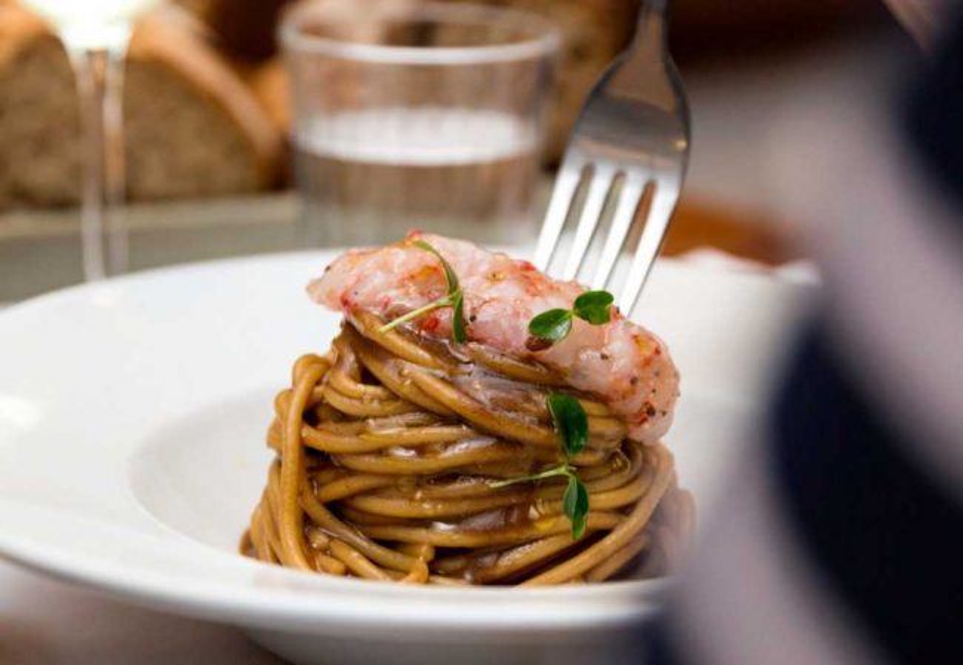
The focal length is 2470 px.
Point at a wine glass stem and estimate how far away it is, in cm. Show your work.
Pixel: (101, 160)
Endpoints: (98, 51), (104, 276)
Apparent span = √((104 − 98)² + (276 − 51)²) = 225 px
Real span ≈ 7.2 cm
Distance from the camera = focal length × real span ÷ apparent span = 2470 × 7.2 ÷ 225 = 79.0 cm
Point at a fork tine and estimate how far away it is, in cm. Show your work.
Pixel: (649, 243)
Endpoints: (624, 313), (673, 184)
Apparent span = √((673 − 624)² + (313 − 184)²) = 138 px
Real span ≈ 2.9 cm
Distance from the camera = focal length × real span ÷ apparent span = 2470 × 2.9 ÷ 138 = 51.9 cm
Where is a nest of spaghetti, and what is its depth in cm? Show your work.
Pixel: (442, 465)
Endpoints: (268, 439), (691, 514)
Apparent span = √((691 − 268)² + (514 − 439)²) = 430 px
Real span ≈ 8.0 cm
Distance from the camera = focal length × real span ÷ apparent span = 2470 × 8.0 ÷ 430 = 46.0 cm
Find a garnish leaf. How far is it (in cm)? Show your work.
Pixel: (569, 422)
Endpoints: (559, 393), (580, 452)
Apparent span = √((580 − 559)² + (452 − 393)²) = 63 px
Real span ≈ 1.1 cm
Distance from the camera = focal length × real span ÷ apparent span = 2470 × 1.1 ÷ 63 = 43.1 cm
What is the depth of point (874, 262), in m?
0.294
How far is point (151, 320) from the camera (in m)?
0.560
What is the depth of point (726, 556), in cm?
30.7
